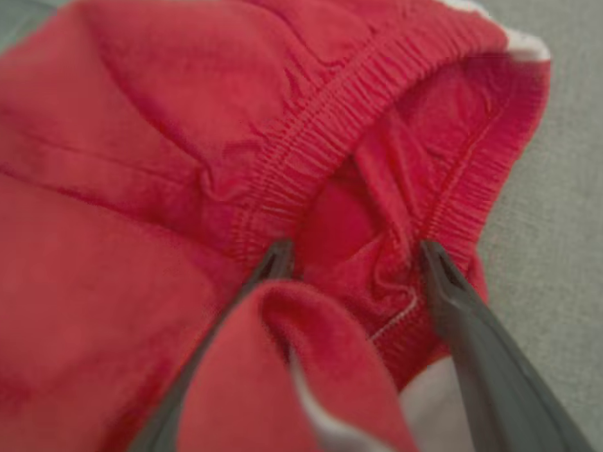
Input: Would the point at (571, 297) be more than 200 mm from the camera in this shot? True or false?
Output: false
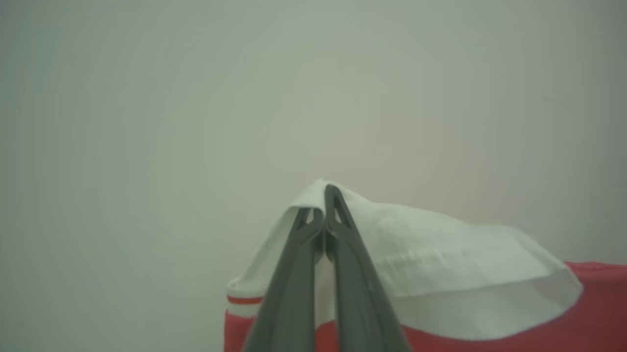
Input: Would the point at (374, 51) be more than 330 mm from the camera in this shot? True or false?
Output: false
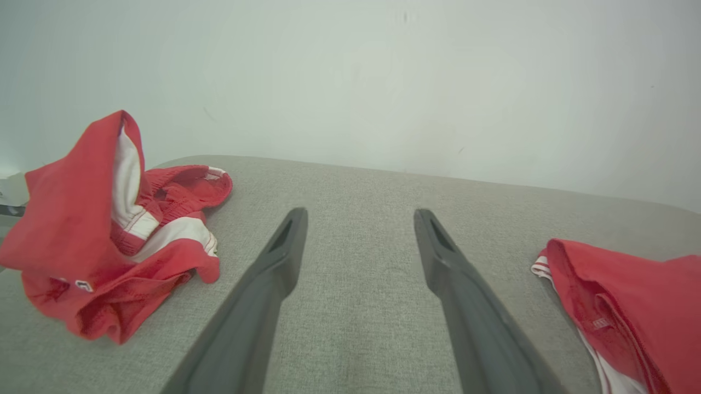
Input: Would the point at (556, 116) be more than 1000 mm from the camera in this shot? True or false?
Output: false
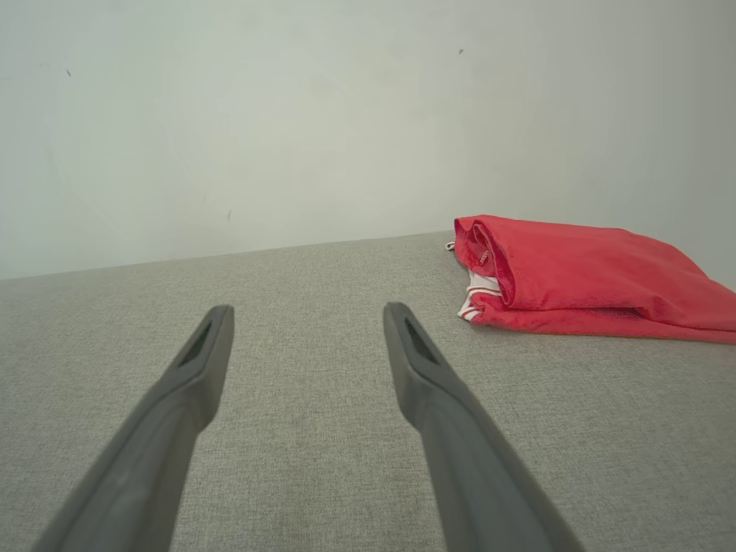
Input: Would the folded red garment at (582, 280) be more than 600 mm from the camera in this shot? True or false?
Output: false
